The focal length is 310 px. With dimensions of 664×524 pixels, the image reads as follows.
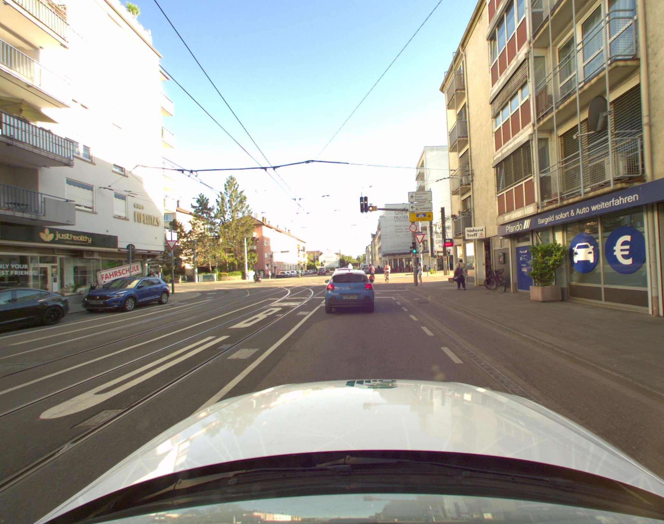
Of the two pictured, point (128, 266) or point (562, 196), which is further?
point (128, 266)

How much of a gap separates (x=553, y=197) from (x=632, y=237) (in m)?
2.54

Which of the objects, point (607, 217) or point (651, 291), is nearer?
point (651, 291)

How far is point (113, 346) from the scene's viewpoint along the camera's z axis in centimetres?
717

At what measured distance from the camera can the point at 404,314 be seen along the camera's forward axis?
9827 millimetres

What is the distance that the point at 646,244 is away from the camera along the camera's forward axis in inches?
243

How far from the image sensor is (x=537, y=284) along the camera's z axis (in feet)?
31.7

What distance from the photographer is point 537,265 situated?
30.9 ft

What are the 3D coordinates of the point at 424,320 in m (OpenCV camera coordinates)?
(2.71, 1.66, 8.61)

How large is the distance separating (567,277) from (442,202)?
53382 millimetres

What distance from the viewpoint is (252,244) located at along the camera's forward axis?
64.6 meters

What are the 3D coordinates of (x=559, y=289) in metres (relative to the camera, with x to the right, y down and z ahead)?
(7.27, 0.88, 9.04)

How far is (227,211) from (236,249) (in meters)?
7.41

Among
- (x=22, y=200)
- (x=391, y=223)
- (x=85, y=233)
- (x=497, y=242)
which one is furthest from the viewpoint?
(x=391, y=223)

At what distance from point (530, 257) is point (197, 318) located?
40.5ft

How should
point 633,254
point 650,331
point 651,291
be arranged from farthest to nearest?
point 633,254 → point 651,291 → point 650,331

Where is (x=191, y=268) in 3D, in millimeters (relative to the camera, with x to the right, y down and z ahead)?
(-30226, 1526, 71719)

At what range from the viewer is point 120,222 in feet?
68.6

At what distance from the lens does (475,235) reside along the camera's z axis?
1550cm

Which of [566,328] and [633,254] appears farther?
[633,254]

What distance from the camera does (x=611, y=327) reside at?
17.8 feet

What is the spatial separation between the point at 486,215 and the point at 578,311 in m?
8.88

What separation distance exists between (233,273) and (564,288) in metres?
57.8
